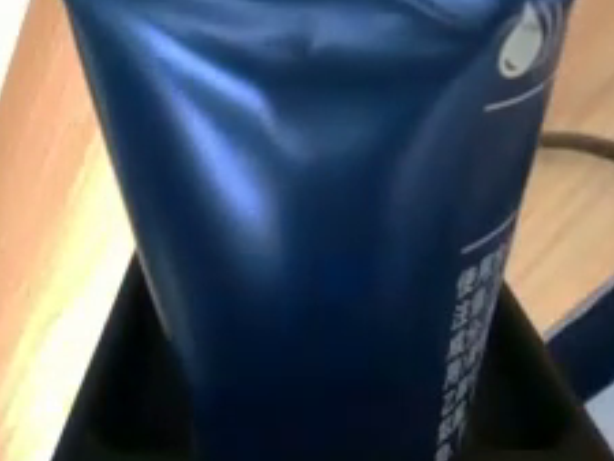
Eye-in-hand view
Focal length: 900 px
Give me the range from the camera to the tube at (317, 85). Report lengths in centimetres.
Approx. 5.5 cm

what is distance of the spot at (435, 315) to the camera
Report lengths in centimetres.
Approx. 6.4 cm

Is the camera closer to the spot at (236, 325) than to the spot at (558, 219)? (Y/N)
Y

